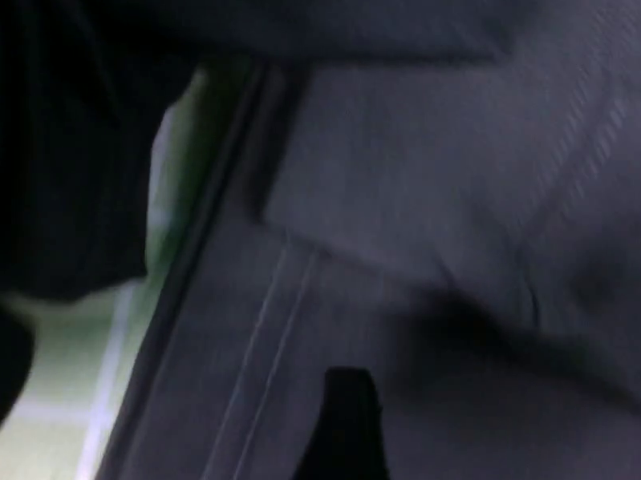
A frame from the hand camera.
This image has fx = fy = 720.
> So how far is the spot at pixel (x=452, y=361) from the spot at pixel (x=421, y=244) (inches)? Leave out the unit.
1.1
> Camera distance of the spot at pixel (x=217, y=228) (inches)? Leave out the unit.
5.4
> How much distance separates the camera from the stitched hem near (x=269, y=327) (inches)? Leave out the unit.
5.7
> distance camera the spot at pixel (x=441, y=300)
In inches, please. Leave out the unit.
6.0
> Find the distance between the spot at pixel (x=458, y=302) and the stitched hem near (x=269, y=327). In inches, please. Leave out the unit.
1.6
